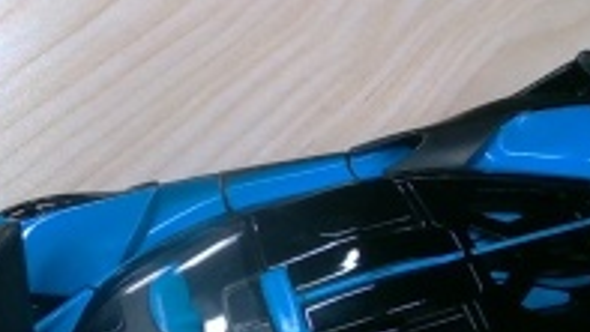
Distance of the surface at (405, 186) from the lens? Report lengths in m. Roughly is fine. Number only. 0.11
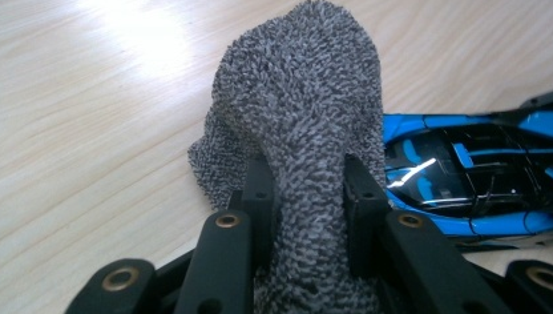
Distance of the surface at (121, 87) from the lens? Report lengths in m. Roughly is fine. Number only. 0.17
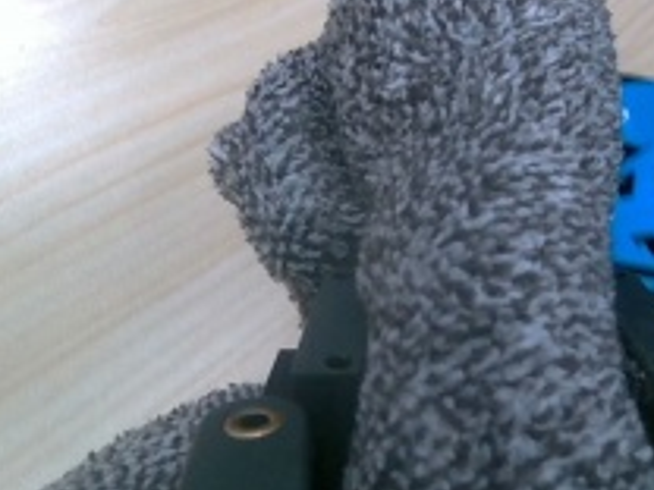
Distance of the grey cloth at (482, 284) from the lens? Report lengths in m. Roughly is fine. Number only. 0.07
